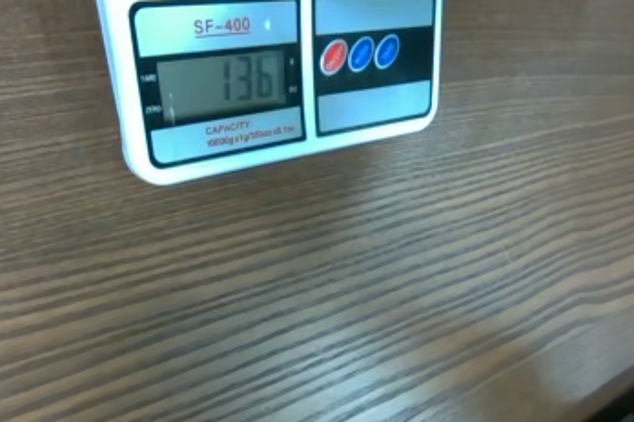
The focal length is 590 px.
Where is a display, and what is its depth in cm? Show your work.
Position in the image: (214, 86)
Edge pixels: (219, 57), (225, 113)
Apparent size = √((225 − 219)² + (113 − 57)²) = 56 px
Real size ≈ 2.0 cm
Distance from the camera = focal length × real size ÷ apparent size = 590 × 2.0 ÷ 56 = 21.1 cm
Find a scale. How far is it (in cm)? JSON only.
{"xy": [274, 37], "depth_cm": 22.0}
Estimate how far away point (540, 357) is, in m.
0.400
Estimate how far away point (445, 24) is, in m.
0.293
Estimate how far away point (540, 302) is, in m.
0.387
